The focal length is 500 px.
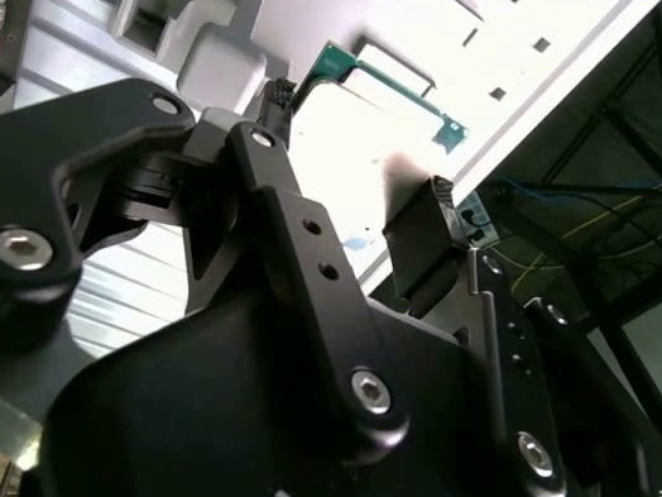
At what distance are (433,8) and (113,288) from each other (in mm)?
380

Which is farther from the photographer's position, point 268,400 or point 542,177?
point 542,177

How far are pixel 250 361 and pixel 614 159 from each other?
1487 mm

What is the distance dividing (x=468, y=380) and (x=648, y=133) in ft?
4.759

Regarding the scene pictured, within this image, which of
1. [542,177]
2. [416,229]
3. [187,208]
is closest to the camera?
[187,208]

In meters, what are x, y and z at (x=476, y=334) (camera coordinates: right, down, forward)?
(0.029, 0.017, 0.101)

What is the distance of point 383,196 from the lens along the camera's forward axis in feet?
0.520

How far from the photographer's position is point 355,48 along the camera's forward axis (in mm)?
334

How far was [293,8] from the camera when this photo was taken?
31.6cm

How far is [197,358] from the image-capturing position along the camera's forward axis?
0.069m

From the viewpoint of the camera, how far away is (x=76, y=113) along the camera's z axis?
8.9 cm

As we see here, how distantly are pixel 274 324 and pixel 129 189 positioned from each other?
49 millimetres

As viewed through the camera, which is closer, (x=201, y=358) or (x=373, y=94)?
(x=201, y=358)

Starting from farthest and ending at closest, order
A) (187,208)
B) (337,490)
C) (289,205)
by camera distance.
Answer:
(187,208), (289,205), (337,490)

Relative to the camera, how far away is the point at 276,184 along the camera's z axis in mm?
102

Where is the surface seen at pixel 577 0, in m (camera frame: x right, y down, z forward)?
(0.157, -0.157, 0.327)

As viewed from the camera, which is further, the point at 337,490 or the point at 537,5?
the point at 537,5

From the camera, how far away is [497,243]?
1518mm

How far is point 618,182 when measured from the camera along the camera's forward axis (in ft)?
4.536

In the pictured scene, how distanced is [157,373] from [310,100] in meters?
0.093

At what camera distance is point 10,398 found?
0.058m

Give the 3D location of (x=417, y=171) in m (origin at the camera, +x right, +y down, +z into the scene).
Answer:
(0.026, -0.023, 0.155)

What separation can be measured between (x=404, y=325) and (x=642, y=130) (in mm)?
1438
